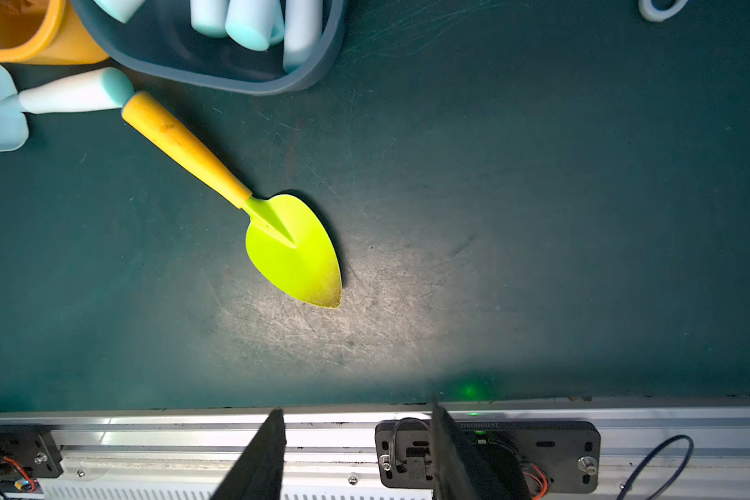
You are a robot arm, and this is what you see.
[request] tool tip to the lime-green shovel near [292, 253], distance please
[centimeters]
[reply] Roughly 19.0 cm.
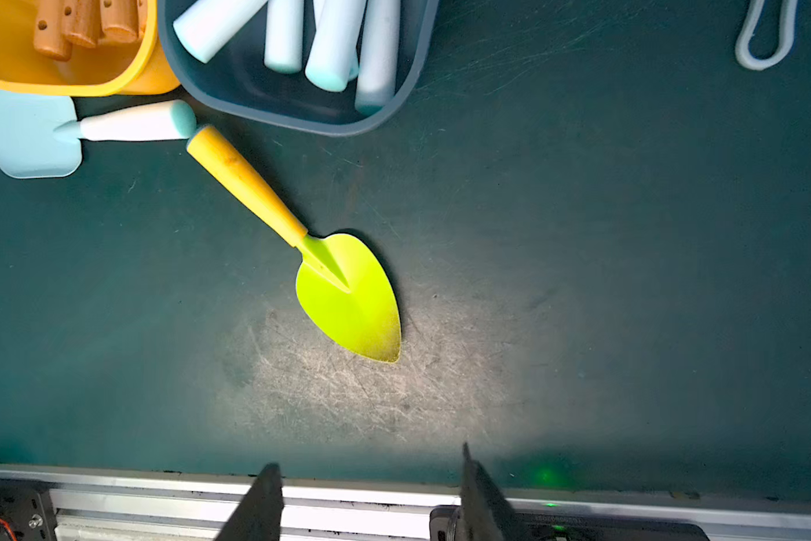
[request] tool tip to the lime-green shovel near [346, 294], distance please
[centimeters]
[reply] Roughly 21.5 cm.
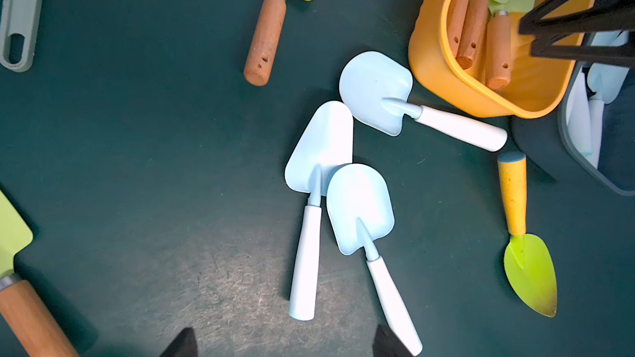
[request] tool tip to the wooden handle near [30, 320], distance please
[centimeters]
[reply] Roughly 23.6 cm.
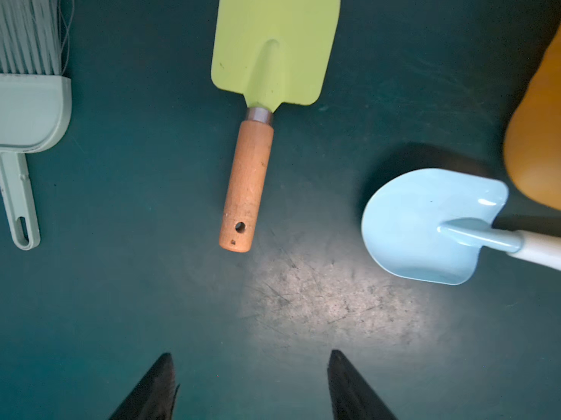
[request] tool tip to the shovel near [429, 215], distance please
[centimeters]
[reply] Roughly 15.3 cm.
